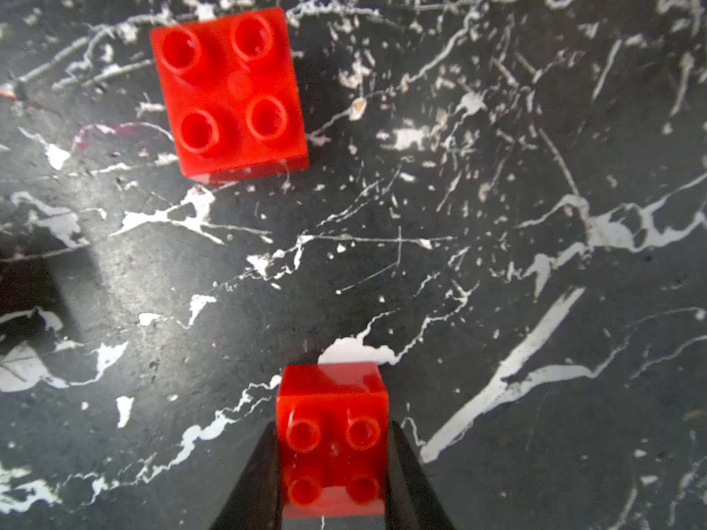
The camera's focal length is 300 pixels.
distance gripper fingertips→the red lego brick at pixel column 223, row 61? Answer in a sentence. The Euclidean distance from the gripper fingertips to the red lego brick at pixel column 223, row 61 is 10.3 cm.
